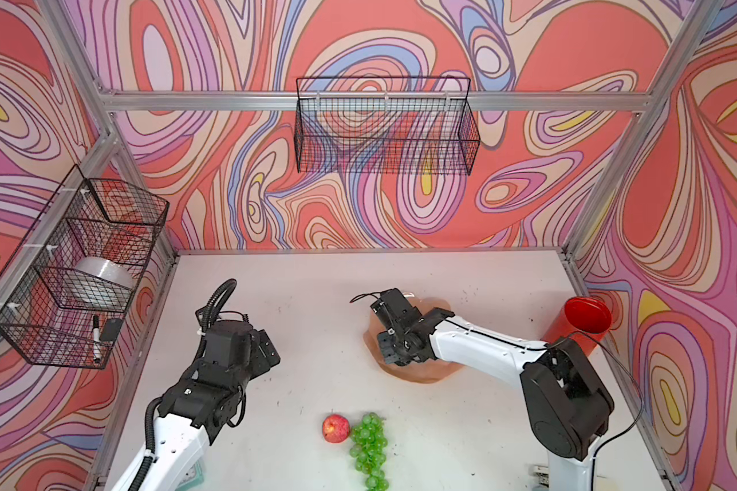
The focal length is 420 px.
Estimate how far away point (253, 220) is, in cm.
119.2
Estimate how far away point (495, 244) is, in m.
1.279
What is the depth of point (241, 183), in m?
1.108
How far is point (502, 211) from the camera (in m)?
1.198
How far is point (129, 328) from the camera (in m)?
1.053
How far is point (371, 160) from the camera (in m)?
1.077
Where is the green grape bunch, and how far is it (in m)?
(367, 436), 0.824 m
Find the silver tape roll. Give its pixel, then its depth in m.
(96, 283), 0.712 m
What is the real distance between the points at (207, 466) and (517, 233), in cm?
102.9
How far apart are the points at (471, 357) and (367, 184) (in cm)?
63.8
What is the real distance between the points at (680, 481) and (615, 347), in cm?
32.9
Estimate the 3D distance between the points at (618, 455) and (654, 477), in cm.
7.1
